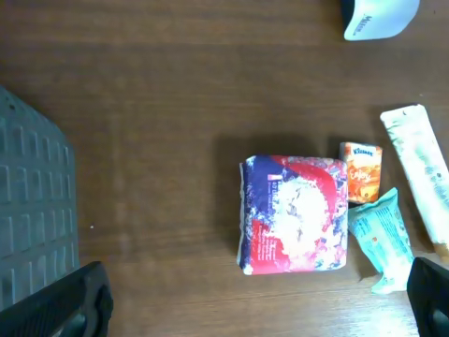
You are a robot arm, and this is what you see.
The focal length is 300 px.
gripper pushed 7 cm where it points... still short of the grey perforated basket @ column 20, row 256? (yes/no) yes
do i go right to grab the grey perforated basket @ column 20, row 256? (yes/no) no
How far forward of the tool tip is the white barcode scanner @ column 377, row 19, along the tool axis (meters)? 0.368 m
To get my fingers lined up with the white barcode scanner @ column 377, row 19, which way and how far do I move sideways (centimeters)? 15.1 cm right
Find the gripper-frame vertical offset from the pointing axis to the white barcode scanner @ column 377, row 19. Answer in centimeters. 7.5 cm up
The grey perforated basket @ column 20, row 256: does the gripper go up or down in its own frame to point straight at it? down
